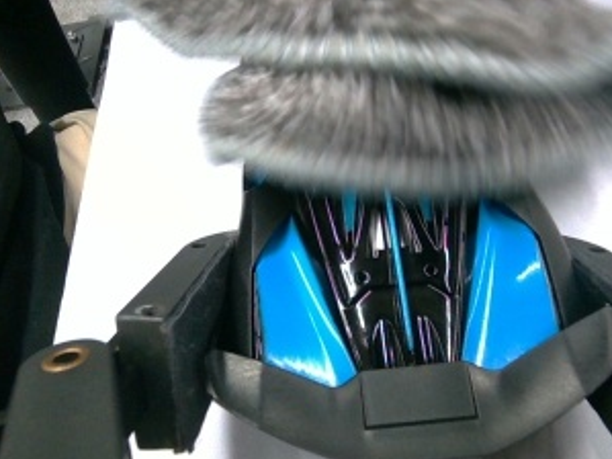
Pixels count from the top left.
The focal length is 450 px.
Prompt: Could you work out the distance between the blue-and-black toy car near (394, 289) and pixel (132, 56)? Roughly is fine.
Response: 14 centimetres

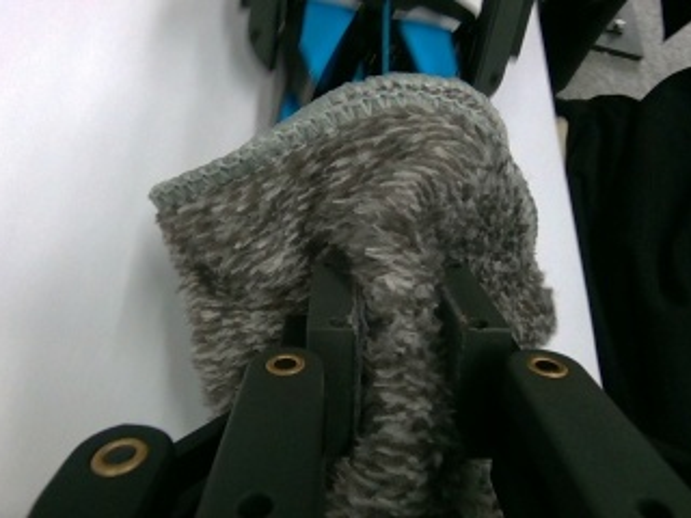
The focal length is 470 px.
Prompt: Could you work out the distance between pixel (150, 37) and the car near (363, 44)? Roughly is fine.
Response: 8 centimetres

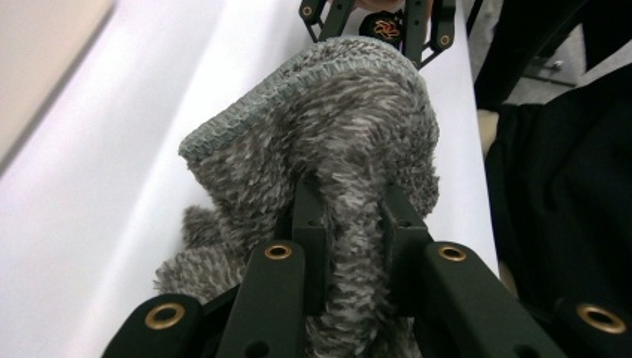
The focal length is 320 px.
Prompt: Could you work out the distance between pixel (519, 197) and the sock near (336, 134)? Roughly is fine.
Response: 28 centimetres

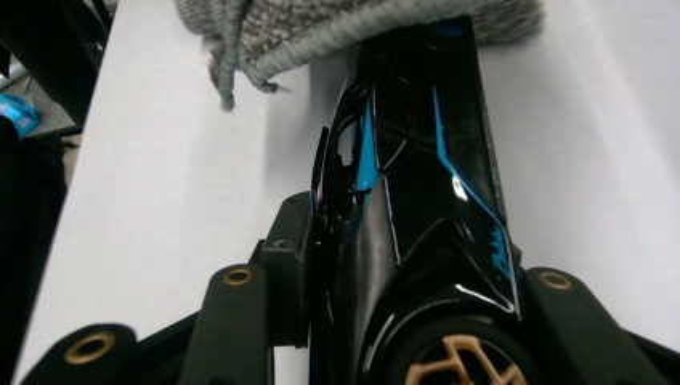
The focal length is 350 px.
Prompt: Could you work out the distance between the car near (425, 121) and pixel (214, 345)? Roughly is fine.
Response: 6 centimetres

